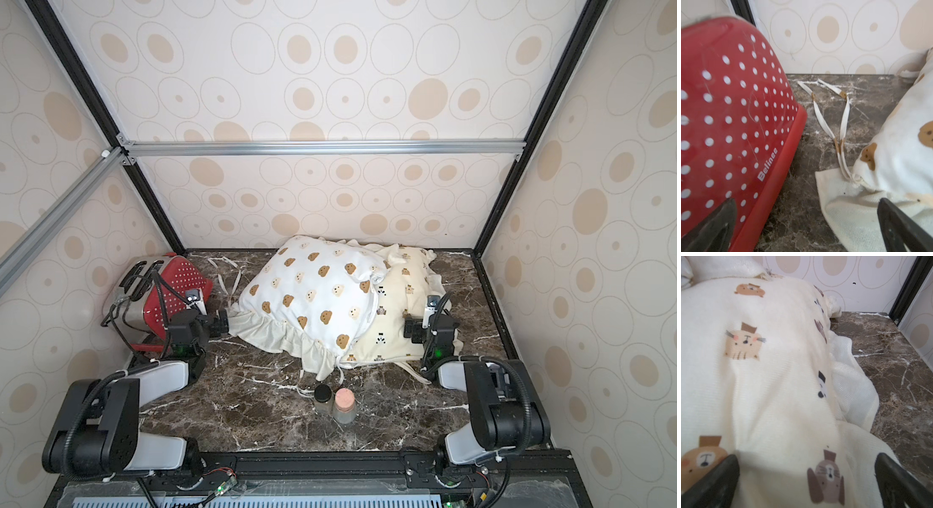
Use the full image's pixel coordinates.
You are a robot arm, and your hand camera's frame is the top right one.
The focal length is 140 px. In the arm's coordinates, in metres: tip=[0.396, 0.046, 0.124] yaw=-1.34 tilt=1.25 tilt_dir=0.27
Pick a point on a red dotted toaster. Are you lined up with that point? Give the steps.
Red dotted toaster: pixel (694, 131)
Where the gripper would land if lowered straight down: (818, 235)
Offset right in the image ≈ -0.081 m
Offset up in the image ≈ 0.041 m
Image right, in the arm's axes = (cos(yaw), sin(yaw)) = (cos(-1.34), sin(-1.34)) = (0.229, -0.973)
Image up, in the arm's axes = (-sin(yaw), cos(yaw)) = (0.973, 0.229)
Move = offset right · image right + offset up · image up = -0.081 · (0.229, -0.973) + 0.041 · (0.973, 0.229) = (0.021, 0.088) m
Goal = tip + move = (0.396, 0.046) + (0.021, 0.088) = (0.417, 0.134) m
Length of the move = √(0.021² + 0.088²) = 0.090 m
Lined up (within 0.02 m)? 0.090 ≥ 0.02, so no
